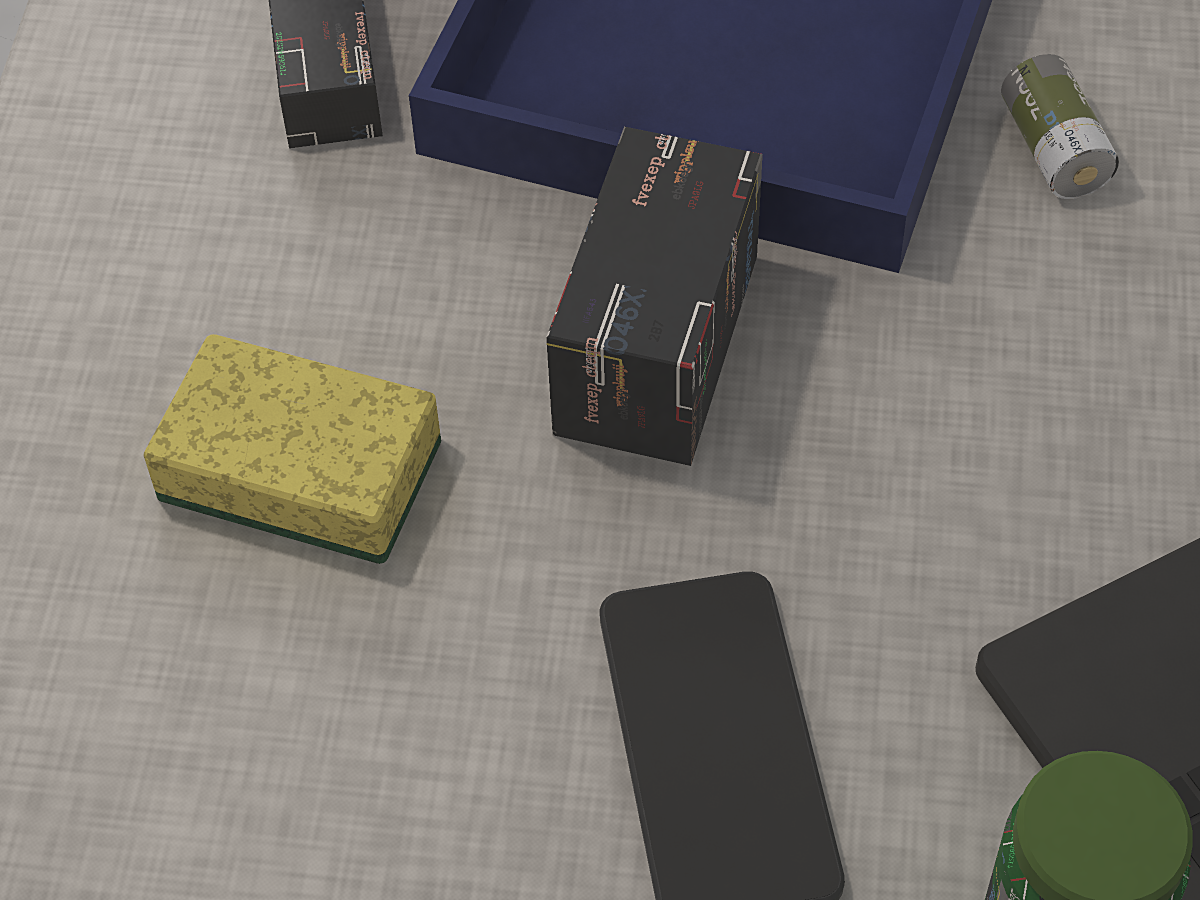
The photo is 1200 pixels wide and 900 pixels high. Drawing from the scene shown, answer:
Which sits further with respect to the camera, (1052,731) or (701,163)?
(701,163)

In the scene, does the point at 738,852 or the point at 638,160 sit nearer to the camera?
the point at 738,852

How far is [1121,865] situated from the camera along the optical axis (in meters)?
0.783

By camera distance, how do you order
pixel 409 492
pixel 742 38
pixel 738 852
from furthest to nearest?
pixel 742 38
pixel 409 492
pixel 738 852

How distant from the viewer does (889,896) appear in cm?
89.8

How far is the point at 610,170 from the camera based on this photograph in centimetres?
101.1

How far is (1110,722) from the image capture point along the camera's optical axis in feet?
3.032

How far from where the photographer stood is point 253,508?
98.2cm

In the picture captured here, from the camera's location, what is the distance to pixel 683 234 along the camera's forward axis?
0.991 m

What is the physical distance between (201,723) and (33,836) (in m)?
0.077

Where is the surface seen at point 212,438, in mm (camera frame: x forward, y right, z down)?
(982, -160, -5)

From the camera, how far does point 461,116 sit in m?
1.080

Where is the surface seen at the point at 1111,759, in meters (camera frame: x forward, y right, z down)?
(0.805, 0.173, 0.105)

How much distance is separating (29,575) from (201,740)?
11.0cm

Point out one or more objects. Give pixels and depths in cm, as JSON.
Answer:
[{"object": "sponge", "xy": [294, 448], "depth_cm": 97.8}, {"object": "battery", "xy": [1059, 126], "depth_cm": 107.3}]

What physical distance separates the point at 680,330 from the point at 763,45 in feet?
0.779

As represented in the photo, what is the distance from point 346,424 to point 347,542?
0.049m

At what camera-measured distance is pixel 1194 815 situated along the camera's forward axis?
90.1 centimetres
